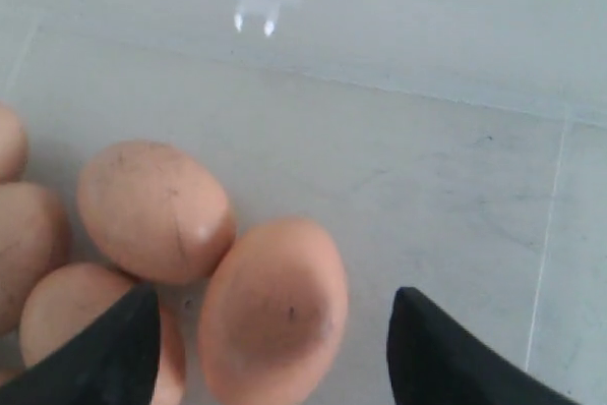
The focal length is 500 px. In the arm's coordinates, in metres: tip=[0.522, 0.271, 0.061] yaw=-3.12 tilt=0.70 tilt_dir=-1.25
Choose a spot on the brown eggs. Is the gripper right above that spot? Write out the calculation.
Brown eggs: pixel (274, 315)
Spot straight below the gripper: (287, 323)
Error right in the image ≈ -0.003 m
Error up in the image ≈ 0.001 m
Image right, in the arm's axes = (cos(yaw), sin(yaw)) = (cos(-3.12), sin(-3.12)) = (-1.000, -0.022)
Image up, in the arm's axes = (-sin(yaw), cos(yaw)) = (0.022, -1.000)
Move = error right * image right + error up * image up = -0.003 * (-1.000, -0.022) + 0.001 * (0.022, -1.000) = (0.003, -0.001) m
New position = tip + move = (0.522, 0.271) + (0.003, -0.001) = (0.525, 0.270) m
Distance to move = sqrt(0.003^2 + (-0.001)^2) = 0.003 m
Lined up (within 0.02 m)? 0.003 < 0.02, so yes
